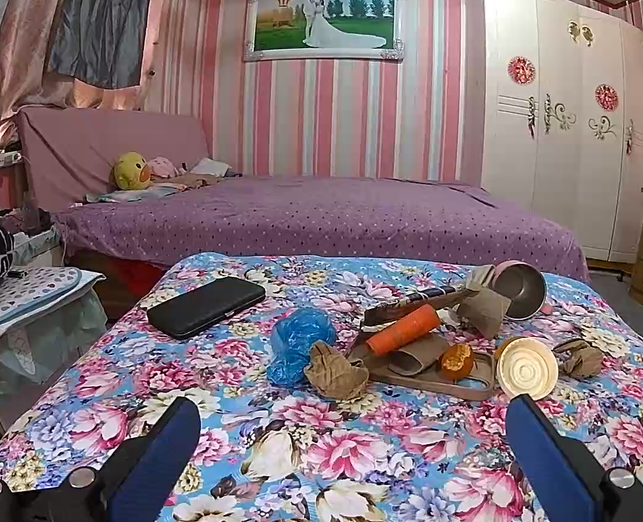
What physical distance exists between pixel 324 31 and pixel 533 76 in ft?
5.530

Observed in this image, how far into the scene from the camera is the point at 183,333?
0.393 metres

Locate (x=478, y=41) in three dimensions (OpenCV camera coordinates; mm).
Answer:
(1111, -1665, 2255)

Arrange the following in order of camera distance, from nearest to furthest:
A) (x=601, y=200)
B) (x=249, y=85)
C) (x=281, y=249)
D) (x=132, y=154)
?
(x=281, y=249), (x=132, y=154), (x=601, y=200), (x=249, y=85)

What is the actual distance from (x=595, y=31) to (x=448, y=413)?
10.436 ft

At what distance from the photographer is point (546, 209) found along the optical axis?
232.3 centimetres

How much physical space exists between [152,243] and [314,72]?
2256 millimetres

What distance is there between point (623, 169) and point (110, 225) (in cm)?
326.8

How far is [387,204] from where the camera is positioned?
1356 millimetres

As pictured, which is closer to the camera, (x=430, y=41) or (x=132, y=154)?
(x=132, y=154)

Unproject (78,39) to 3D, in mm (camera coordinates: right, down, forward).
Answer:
(-1203, -1112, 1295)

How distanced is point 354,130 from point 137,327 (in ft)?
9.297

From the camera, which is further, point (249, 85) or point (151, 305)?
point (249, 85)

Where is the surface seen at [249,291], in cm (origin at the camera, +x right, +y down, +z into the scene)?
(-9.7, 3.9, 49.5)

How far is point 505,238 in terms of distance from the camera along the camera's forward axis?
1094 millimetres

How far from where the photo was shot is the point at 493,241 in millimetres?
1101

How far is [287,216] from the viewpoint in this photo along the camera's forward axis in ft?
4.005

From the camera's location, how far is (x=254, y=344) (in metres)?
0.392

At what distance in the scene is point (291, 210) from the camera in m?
1.284

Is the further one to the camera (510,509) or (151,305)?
(151,305)

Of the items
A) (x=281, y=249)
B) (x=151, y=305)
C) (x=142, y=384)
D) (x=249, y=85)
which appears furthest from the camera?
(x=249, y=85)

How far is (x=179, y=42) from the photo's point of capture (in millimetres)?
2560

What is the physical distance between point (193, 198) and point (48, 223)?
2.188 ft
